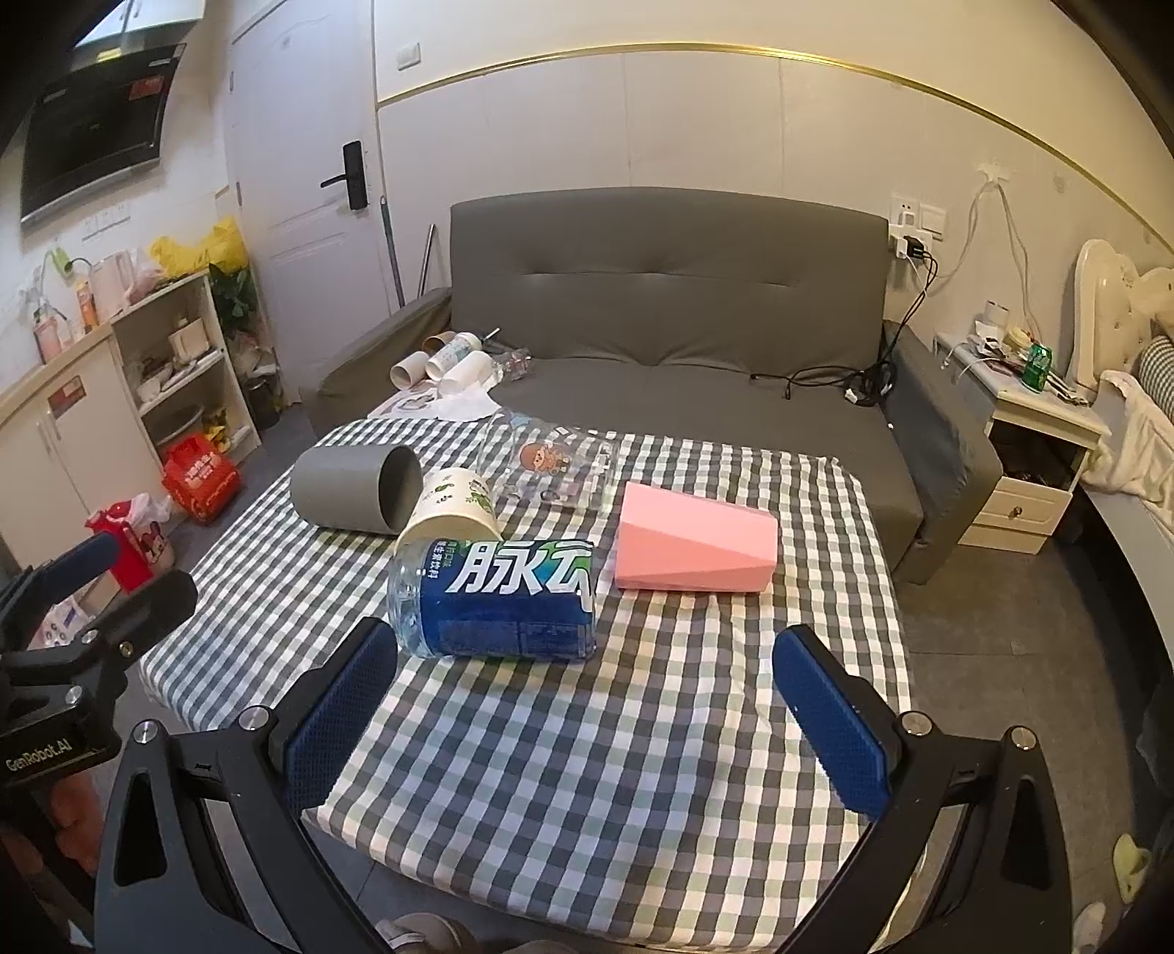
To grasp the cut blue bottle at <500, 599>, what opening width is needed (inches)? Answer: 2.5in
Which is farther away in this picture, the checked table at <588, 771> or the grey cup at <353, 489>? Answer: the grey cup
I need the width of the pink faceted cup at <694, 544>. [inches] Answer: 2.3in
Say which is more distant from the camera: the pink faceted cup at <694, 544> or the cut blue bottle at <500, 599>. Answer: the pink faceted cup
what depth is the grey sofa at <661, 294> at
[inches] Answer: 40.3in
